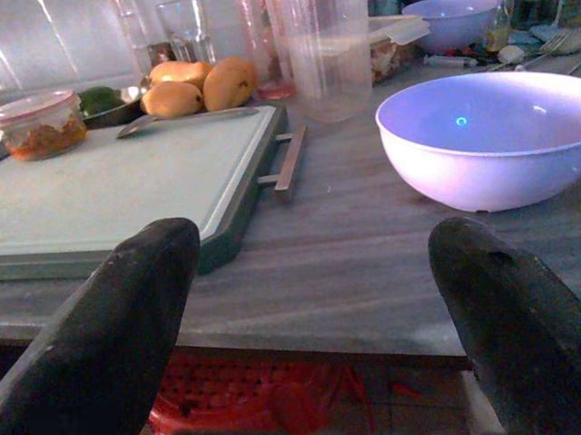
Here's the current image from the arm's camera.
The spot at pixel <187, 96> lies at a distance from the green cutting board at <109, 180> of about 17.7 cm.
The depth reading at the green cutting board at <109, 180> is 34.4 cm.
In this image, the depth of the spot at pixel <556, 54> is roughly 45.2 cm.
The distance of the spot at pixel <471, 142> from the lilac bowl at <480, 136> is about 0.8 cm.
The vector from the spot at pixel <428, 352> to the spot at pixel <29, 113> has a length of 45.7 cm.
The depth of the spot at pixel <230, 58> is 51.0 cm.
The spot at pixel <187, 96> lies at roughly 46.9 cm from the camera.
